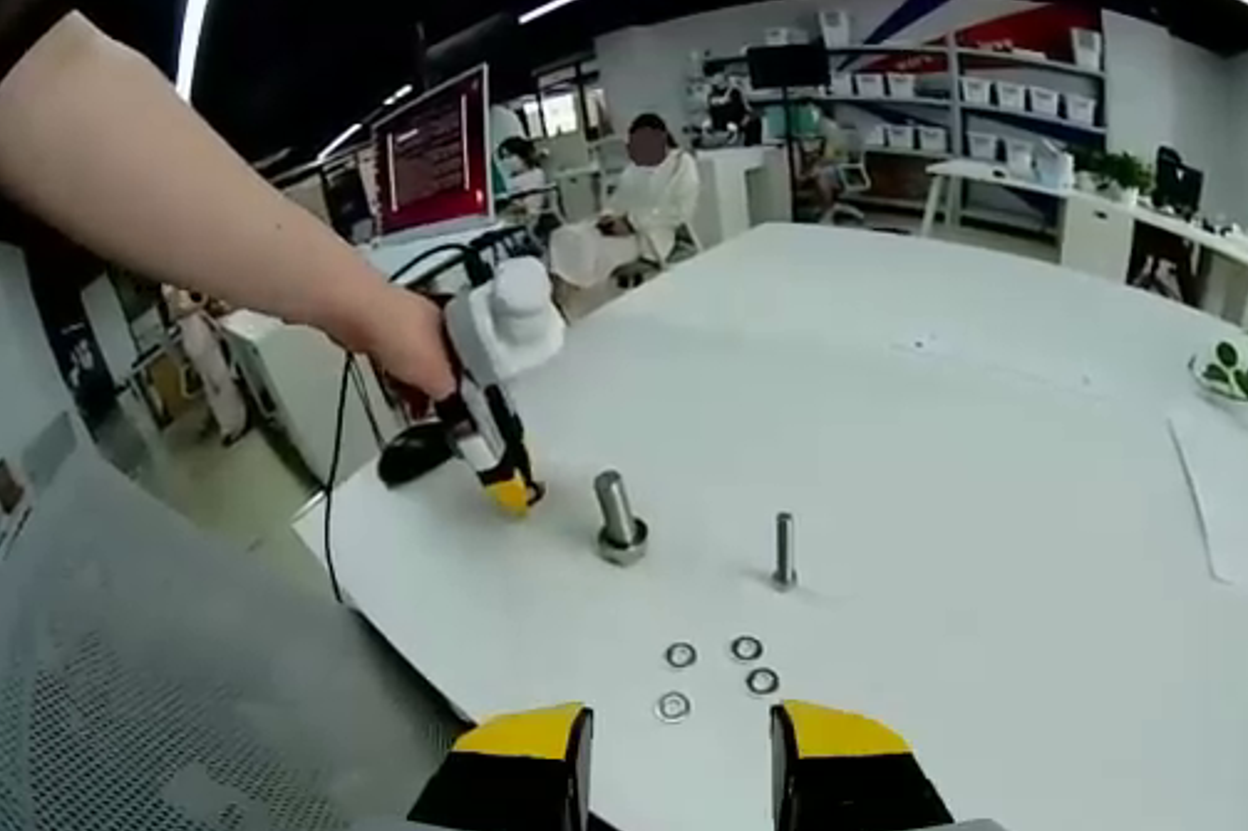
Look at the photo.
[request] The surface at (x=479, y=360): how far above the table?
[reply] Roughly 15.0 cm.
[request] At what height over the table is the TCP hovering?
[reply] Roughly 15.0 cm.
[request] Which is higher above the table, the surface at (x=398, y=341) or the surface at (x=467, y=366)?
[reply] The surface at (x=398, y=341).
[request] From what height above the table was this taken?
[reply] Roughly 27.3 cm.
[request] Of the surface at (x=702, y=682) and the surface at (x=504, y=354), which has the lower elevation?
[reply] The surface at (x=702, y=682).
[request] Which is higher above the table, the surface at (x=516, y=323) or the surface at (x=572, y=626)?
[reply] The surface at (x=516, y=323).
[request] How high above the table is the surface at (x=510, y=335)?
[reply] Roughly 16.1 cm.
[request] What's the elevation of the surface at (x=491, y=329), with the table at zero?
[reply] Roughly 16.8 cm.
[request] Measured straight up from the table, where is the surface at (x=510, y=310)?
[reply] Roughly 17.8 cm.
